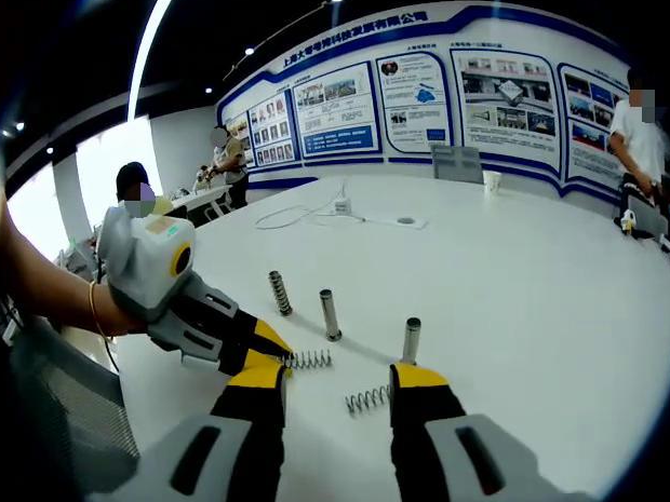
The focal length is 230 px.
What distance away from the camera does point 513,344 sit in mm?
163

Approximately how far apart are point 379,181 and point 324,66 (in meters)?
2.206

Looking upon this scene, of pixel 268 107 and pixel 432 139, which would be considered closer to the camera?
pixel 432 139

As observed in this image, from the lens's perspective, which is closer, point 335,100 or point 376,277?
point 376,277

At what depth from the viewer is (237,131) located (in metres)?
3.576

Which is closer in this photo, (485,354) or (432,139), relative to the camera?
(485,354)

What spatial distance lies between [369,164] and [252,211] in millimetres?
1914

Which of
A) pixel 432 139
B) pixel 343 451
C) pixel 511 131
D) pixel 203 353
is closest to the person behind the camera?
pixel 343 451

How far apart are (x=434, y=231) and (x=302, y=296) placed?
0.974 ft

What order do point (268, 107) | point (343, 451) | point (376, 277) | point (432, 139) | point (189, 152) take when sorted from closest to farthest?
point (343, 451)
point (376, 277)
point (432, 139)
point (268, 107)
point (189, 152)

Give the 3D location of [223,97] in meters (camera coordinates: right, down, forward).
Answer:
(-2.253, -3.111, 3.396)

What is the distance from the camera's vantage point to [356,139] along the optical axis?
2332 millimetres

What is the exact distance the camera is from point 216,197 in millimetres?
2034

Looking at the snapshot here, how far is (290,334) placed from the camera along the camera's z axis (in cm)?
23.7

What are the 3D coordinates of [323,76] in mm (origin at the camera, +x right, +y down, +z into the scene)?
(-145, -2098, 2124)

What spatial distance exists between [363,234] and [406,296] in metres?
0.209

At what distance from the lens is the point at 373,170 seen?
2.396 m

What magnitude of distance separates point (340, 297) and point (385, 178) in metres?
0.889

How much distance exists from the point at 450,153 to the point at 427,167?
0.439 metres

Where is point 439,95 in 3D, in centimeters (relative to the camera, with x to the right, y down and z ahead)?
(93.0, -142.3, 154.2)

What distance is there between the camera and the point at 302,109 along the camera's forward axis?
100.19 inches

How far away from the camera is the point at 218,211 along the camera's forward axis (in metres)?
2.071

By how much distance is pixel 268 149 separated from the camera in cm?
328.0
